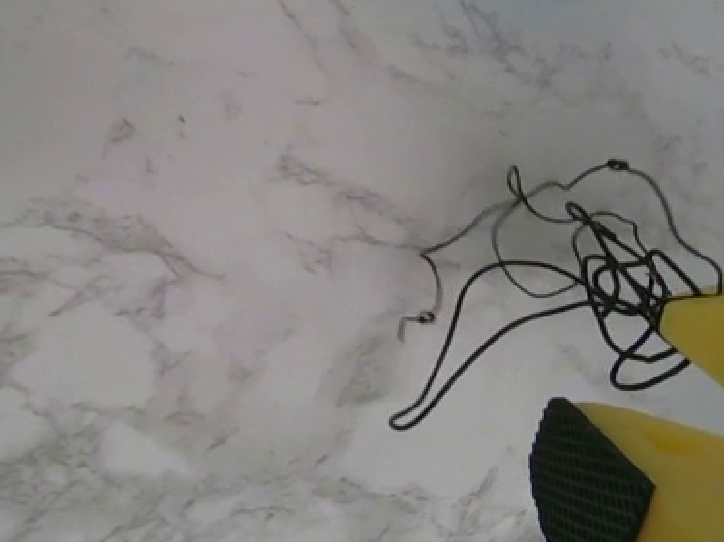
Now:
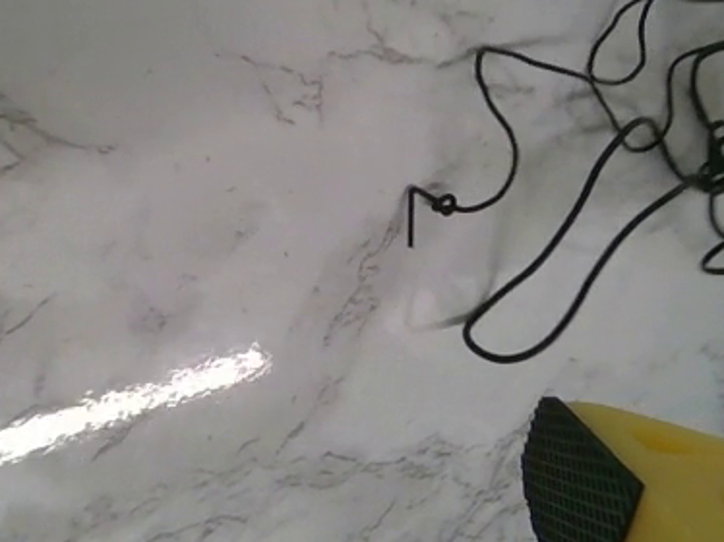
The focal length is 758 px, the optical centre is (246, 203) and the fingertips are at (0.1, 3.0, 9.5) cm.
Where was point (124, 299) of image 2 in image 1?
[226, 359]
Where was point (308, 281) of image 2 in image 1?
[326, 364]
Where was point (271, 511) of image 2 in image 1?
[308, 511]
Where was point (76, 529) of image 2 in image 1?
[196, 493]
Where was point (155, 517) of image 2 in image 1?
[240, 497]
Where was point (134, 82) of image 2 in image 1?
[233, 244]
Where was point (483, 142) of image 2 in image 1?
[429, 293]
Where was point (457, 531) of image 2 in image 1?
out of view
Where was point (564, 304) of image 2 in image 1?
[492, 405]
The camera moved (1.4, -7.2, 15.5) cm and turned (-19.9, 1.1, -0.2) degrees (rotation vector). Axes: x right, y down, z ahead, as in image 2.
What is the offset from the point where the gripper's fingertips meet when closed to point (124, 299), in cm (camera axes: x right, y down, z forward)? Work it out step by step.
Match in image 1: (226, 359)
Lens distortion: small
Without the rotation = (226, 359) rotated by (19.9, -1.1, 0.2) degrees = (211, 93)
Disparity in y = 93 − 299 = -206 px
Pixels from centre = 93 − 203 = -110 px
Depth = (focal length × move down − pixels from centre × move ahead) ÷ disparity = (758 × (-7.2) − (-110) × 15.5) ÷ (-206) = (-5457.6 − (-1705)) ÷ (-206) = -3752.6 ÷ (-206) = 18.2 cm
Right of the camera = (x − centre x) × depth ÷ focal length = (124 − 246) × 18.2 ÷ 758 = -2.9 cm
Down from the camera = (y − centre y) × depth ÷ focal length = (299 − 203) × 18.2 ÷ 758 = 2.3 cm
From the fingertips = (right, down, depth) − fingertips = (-2.9, 2.3, 18.2) − (0.1, 3.0, 9.5) = (-3.0, -0.7, 8.7) cm
If I closed now, would that point be between the fingertips? no
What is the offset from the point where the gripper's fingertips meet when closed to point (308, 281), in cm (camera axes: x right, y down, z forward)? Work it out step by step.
Match in image 1: (326, 364)
Lens distortion: small
Without the rotation = (326, 364) rotated by (19.9, -1.1, 0.2) degrees = (310, 98)
Disparity in y = 98 − 281 = -183 px
Pixels from centre = 98 − 203 = -105 px
Depth = (focal length × move down − pixels from centre × move ahead) ÷ disparity = (758 × (-7.2) − (-105) × 15.5) ÷ (-183) = (-5457.6 − (-1627.5)) ÷ (-183) = -3830.1 ÷ (-183) = 20.9 cm
Right of the camera = (x − centre x) × depth ÷ focal length = (308 − 246) × 20.9 ÷ 758 = 1.7 cm
Down from the camera = (y − centre y) × depth ÷ focal length = (281 − 203) × 20.9 ÷ 758 = 2.2 cm
From the fingertips = (right, down, depth) − fingertips = (1.7, 2.2, 20.9) − (0.1, 3.0, 9.5) = (1.6, -0.8, 11.4) cm
If I closed now, would that point be between the fingertips? no
